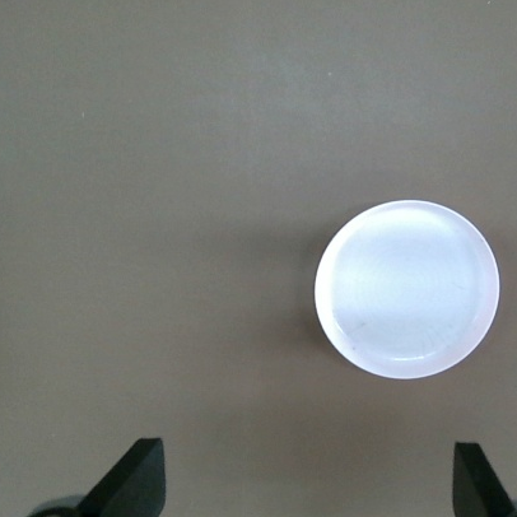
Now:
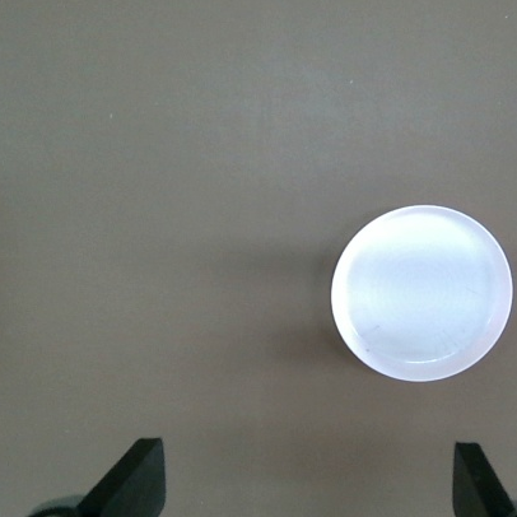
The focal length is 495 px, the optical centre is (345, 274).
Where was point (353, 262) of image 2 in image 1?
[336, 260]
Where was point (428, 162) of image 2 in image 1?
[411, 155]
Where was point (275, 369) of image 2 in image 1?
[262, 370]
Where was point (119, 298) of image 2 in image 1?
[100, 302]
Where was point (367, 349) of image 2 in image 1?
[353, 347]
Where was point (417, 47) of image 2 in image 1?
[396, 37]
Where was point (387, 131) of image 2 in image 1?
[368, 125]
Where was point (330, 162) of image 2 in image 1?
[310, 158]
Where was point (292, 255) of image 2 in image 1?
[274, 254]
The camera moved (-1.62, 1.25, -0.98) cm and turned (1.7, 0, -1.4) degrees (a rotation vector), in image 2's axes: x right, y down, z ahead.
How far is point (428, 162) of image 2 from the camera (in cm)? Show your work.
Same point in image 1: (411, 155)
Lens distortion: small
With the camera's turn undone = (411, 155) rotated by (-1.7, 0, 1.4) degrees = (413, 172)
Parallax in x = 413 - 428 = -15 px
Pixels from centre = 413 - 345 = 68 px
Depth = (focal length * move right - pixels from centre * move ahead) / parallax = (495 * (-1.62) - 68 * (-0.98)) / (-15) = (-801.9 - (-66.64)) / (-15) = -735.26 / (-15) = 49.0 cm
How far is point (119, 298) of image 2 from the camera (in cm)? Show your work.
Same point in image 1: (100, 302)
Lens distortion: small
With the camera's turn undone = (100, 302) rotated by (-1.7, 0, 1.4) degrees = (99, 311)
Parallax in x = 99 - 119 = -20 px
Pixels from centre = 99 - 345 = -246 px
Depth = (focal length * move right - pixels from centre * move ahead) / parallax = (495 * (-1.62) - (-246) * (-0.98)) / (-20) = (-801.9 - 241.08) / (-20) = -1042.98 / (-20) = 52.1 cm
